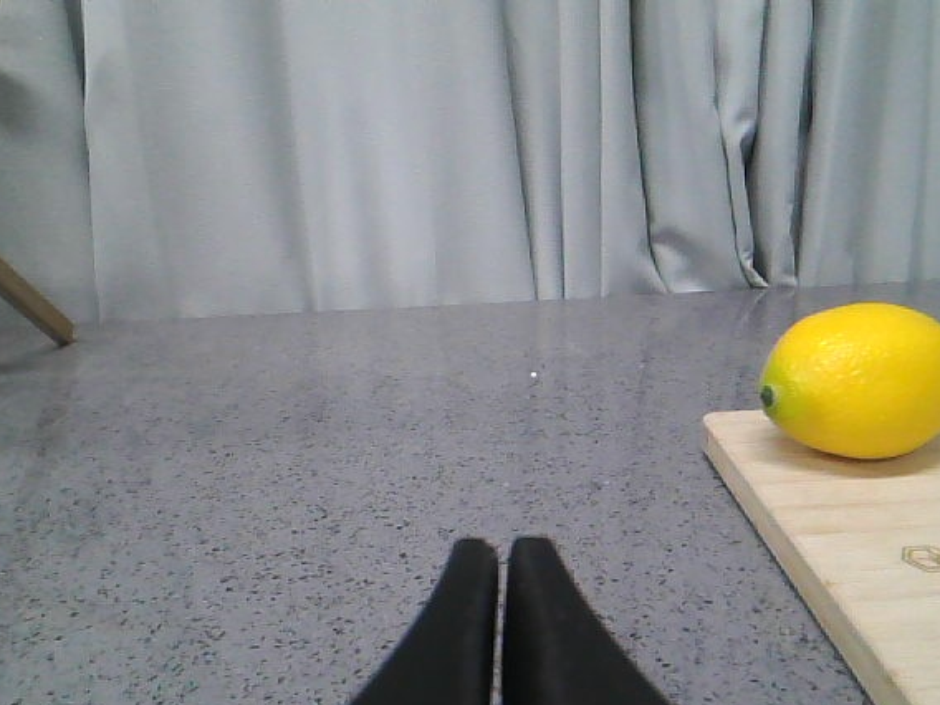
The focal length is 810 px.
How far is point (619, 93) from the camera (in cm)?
65.8
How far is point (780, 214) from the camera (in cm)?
69.8
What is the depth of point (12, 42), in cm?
62.6
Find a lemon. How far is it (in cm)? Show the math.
Pixel: (864, 381)
Edges: (864, 302), (864, 459)
Apparent size = 459 − 302 = 157 px
Actual size ≈ 6.5 cm
Distance from the camera = focal length × actual size ÷ apparent size = 810 × 6.5 ÷ 157 = 33.5 cm
